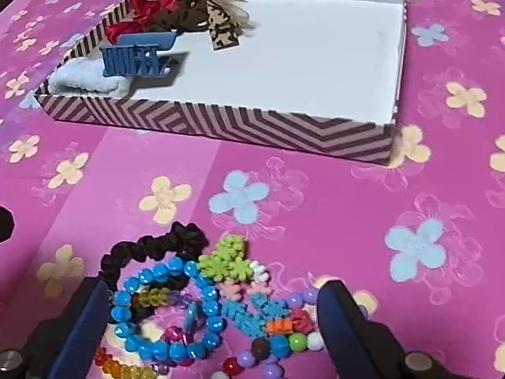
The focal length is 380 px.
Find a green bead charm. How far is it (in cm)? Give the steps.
Position in the image: (227, 262)
Endpoints: (199, 267), (244, 255)
Size in pixels = sqrt((244 - 199)**2 + (267 - 255)**2) = 47 px
Actual size ~ 2.5 cm
Depth = focal length * actual size / size in pixels = 380 * 2.5 / 47 = 20.2 cm
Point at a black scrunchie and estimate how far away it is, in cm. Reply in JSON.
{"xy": [152, 249], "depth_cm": 23.1}
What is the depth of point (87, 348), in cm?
9.0
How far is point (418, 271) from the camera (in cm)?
17.8
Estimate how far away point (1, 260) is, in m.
0.277
